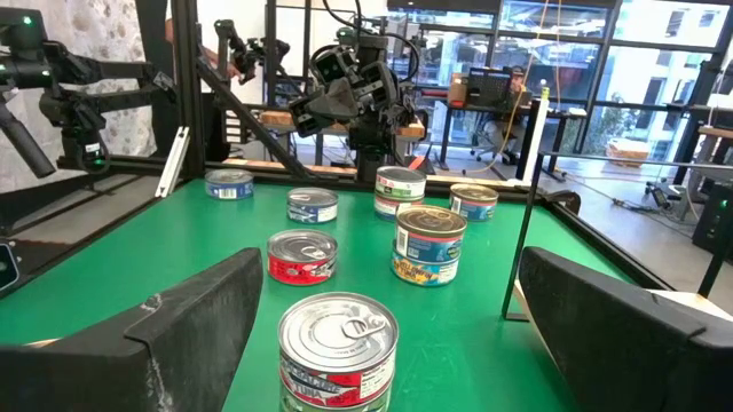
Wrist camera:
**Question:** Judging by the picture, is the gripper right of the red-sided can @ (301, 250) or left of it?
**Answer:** right

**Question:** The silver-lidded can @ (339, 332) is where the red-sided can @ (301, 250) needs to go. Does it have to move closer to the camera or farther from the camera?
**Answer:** closer

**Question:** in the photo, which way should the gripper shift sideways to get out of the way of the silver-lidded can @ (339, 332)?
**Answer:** right

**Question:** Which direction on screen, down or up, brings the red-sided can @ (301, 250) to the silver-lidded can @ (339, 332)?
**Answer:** down

